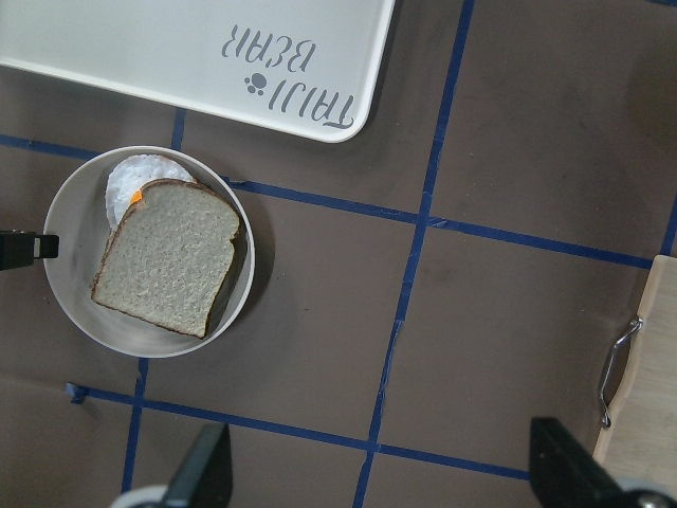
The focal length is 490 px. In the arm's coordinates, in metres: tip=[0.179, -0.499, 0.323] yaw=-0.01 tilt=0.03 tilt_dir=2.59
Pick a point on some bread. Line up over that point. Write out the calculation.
Bread: at (170, 253)
Going straight down, the gripper lands at: (362, 287)
Offset right in the image: about -0.178 m
Offset up in the image: about 0.039 m
Image right, in the arm's axes = (cos(yaw), sin(yaw)) = (cos(-0.01), sin(-0.01)) = (1.000, -0.010)
Image up, in the arm's axes = (-sin(yaw), cos(yaw)) = (0.010, 1.000)
Move = offset right * image right + offset up * image up = -0.178 * (1.000, -0.010) + 0.039 * (0.010, 1.000) = (-0.178, 0.041) m
Target = tip + move = (0.179, -0.499) + (-0.178, 0.041) = (0.001, -0.458) m
Length of the move = sqrt((-0.178)^2 + 0.041^2) = 0.183 m
Lined up already (within 0.02 m)? 0.183 >= 0.02, so no
